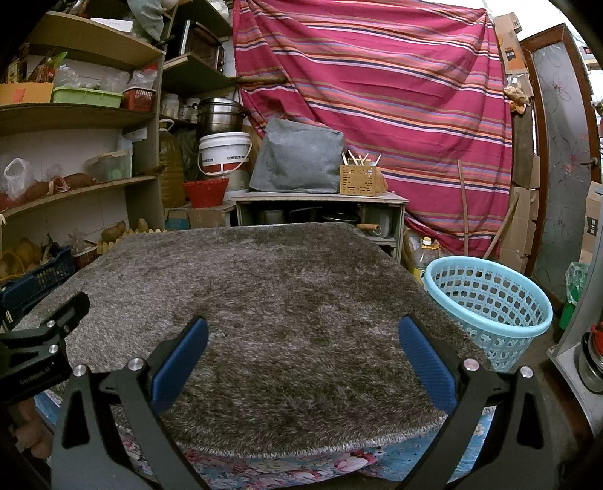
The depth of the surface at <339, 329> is 23.9 centimeters.
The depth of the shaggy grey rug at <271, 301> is 29.7 centimeters.
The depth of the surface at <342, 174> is 94.3 centimeters.
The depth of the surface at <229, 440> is 11.6 centimeters.
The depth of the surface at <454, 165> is 115.4 centimeters.
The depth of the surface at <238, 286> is 33.6 centimeters.
